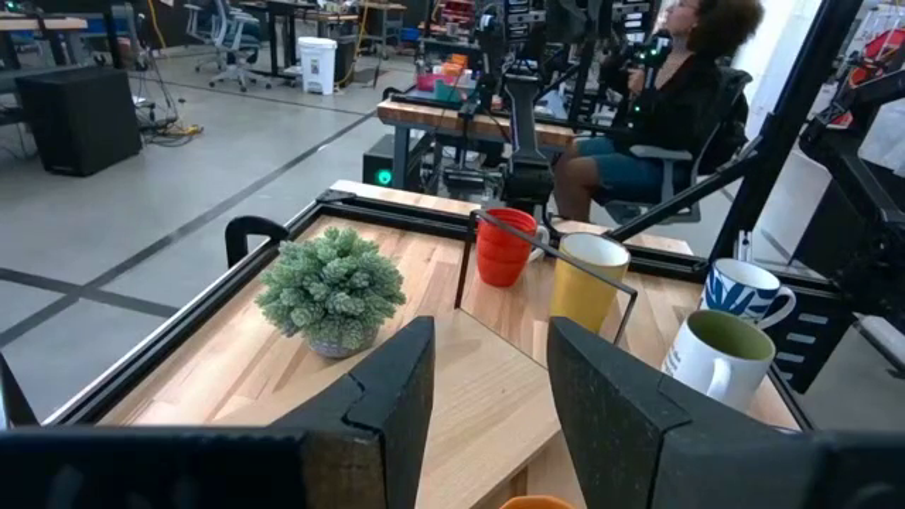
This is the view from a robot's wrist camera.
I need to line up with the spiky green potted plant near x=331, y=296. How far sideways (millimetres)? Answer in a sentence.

The lateral move that lines the hand up with the spiky green potted plant near x=331, y=296 is 137 mm left.

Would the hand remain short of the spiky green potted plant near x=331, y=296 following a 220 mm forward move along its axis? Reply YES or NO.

YES

